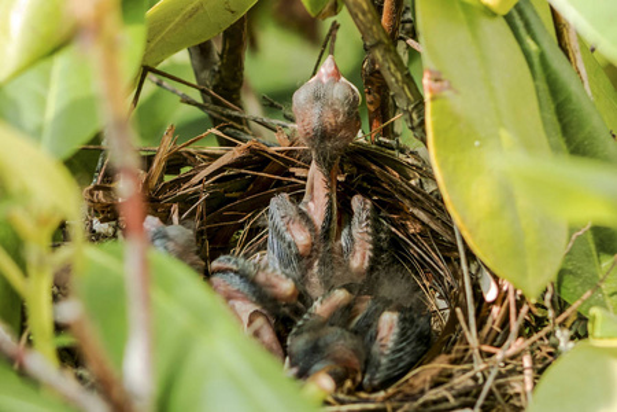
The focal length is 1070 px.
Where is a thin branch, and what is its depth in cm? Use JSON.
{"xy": [220, 109], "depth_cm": 30.6}
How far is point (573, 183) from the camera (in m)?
0.156
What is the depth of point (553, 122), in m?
0.232
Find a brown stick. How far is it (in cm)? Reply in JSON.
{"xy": [571, 48], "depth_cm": 24.5}
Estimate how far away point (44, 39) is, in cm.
20.9
